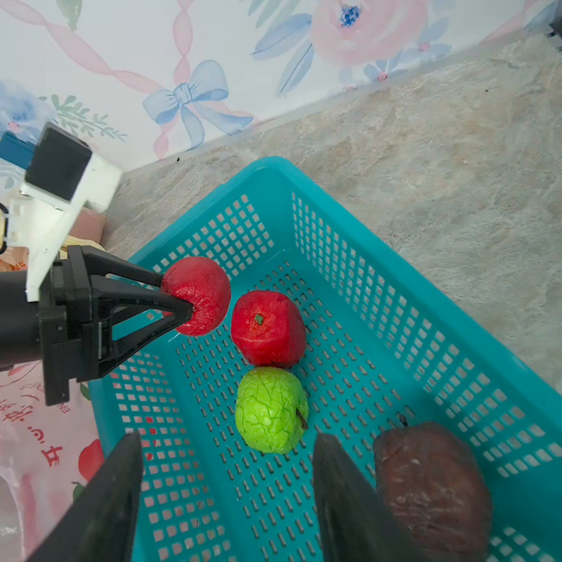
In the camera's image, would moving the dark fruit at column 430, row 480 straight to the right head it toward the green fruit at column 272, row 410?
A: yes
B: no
B
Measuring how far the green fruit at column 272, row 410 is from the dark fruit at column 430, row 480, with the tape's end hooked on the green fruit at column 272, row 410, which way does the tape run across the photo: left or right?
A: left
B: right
B
